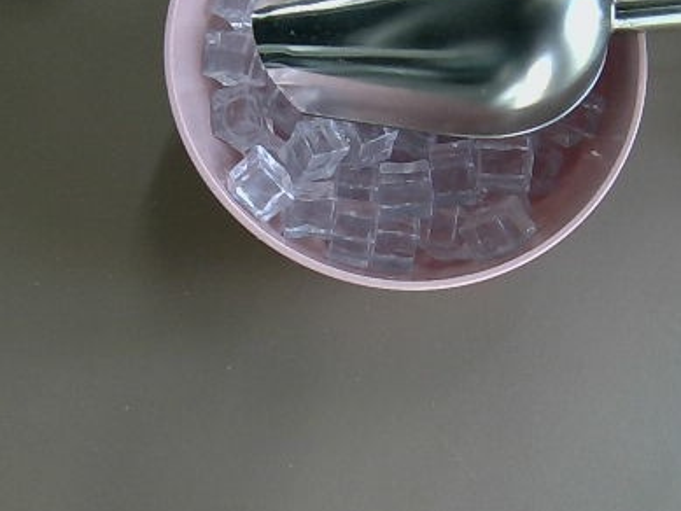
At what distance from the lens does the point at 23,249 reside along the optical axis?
414 millimetres

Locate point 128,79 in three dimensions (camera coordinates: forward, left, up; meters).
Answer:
(0.432, 0.110, 0.091)

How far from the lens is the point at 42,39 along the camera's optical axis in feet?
1.43

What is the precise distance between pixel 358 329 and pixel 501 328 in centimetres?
7.4

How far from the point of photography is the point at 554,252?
42.0cm

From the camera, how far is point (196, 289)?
1.353 ft

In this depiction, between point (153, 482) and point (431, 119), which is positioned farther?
point (153, 482)

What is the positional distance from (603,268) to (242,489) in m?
0.22

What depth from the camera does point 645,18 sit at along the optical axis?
326mm

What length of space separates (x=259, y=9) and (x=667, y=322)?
25.5 centimetres

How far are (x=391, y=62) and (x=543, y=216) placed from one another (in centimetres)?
9.2

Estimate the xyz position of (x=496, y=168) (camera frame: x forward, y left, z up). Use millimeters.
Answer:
(361, -69, 38)

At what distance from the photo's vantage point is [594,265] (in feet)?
1.38

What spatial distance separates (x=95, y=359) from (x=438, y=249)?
0.592 ft

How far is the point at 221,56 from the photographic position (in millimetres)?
360

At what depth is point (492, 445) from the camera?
1.315 feet

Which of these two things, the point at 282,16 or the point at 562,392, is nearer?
the point at 282,16

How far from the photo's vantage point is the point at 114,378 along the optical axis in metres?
0.40

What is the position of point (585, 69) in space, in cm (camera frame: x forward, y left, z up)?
(32.8, -9.8, 7.5)

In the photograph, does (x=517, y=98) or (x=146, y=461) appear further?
(x=146, y=461)

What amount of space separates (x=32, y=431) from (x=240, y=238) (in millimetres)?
139
